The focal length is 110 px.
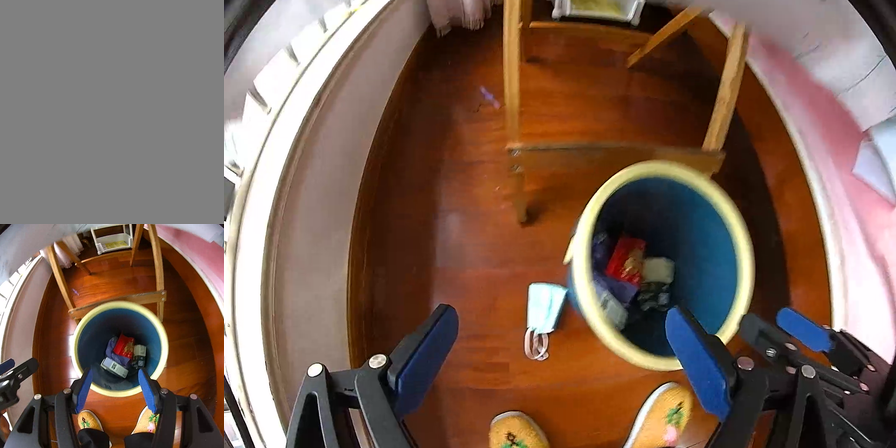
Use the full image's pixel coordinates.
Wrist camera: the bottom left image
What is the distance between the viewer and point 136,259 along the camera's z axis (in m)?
0.69

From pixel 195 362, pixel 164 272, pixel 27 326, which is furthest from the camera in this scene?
pixel 164 272

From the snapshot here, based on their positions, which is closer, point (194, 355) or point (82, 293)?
point (194, 355)

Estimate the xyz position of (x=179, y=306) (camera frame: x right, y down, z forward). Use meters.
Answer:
(0.390, -0.177, 0.506)

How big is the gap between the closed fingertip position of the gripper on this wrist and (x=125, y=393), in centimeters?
11.4

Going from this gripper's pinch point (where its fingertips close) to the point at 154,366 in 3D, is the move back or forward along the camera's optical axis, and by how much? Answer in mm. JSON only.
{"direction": "forward", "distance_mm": 128}

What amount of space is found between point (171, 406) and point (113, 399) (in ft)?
1.49

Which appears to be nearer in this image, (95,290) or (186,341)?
(186,341)

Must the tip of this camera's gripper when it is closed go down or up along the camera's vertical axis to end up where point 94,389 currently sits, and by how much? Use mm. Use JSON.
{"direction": "down", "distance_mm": 77}

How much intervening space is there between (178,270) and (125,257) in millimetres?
528

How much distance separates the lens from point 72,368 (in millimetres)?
512

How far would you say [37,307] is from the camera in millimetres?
575

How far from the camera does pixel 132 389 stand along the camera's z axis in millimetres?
207

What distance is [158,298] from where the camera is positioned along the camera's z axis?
383 mm

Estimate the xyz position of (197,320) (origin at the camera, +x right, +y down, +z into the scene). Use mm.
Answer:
(501, -104, 462)

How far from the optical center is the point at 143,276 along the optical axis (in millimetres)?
624

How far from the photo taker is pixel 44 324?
623 millimetres

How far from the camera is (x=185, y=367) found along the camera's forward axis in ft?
1.33

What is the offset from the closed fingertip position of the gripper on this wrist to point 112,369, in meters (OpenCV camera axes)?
(-0.002, 0.086, 0.274)

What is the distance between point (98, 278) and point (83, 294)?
166mm

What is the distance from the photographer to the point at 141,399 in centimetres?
40.6

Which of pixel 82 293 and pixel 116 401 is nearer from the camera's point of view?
pixel 116 401

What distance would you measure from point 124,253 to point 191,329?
2.022 ft

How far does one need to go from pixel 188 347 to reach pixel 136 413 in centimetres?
41.8

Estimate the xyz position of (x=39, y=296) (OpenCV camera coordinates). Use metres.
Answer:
(-0.530, -0.300, 0.593)

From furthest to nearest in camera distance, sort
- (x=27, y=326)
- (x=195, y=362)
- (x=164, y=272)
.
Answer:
(x=164, y=272), (x=27, y=326), (x=195, y=362)

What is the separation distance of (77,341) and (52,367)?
41.0 centimetres
